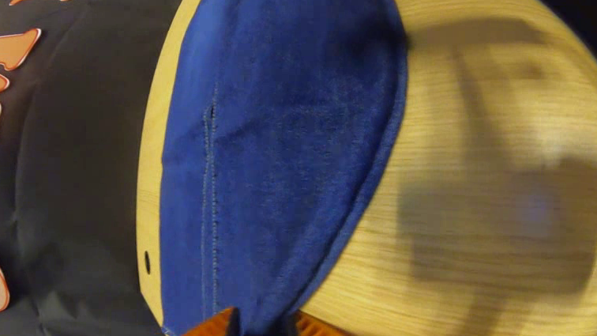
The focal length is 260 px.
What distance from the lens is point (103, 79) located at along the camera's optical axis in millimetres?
469

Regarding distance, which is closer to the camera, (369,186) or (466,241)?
(466,241)

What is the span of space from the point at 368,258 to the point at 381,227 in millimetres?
18

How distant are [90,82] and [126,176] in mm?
308

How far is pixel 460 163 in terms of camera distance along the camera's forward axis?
8.6cm

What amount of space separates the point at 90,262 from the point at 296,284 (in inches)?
23.76

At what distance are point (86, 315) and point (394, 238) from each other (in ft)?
2.427

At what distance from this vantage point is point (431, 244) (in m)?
0.088

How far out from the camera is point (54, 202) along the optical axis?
0.372m

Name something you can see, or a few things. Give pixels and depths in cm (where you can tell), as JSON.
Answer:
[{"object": "pale wooden bench", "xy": [492, 154]}, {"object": "jeans", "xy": [279, 154]}, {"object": "black cloth wall", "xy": [73, 178], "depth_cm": 41.4}]

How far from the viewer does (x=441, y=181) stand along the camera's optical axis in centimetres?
9.1

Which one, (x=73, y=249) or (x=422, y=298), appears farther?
(x=73, y=249)

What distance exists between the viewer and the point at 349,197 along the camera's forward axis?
114mm

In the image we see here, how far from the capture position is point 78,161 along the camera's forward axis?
426 mm

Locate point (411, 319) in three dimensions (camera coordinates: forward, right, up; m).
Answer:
(0.084, 0.053, -0.071)

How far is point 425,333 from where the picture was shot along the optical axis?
7.7cm

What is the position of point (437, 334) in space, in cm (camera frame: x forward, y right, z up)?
(7.3, 6.4, -7.5)

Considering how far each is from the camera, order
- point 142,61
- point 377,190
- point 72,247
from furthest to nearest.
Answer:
point 142,61
point 72,247
point 377,190
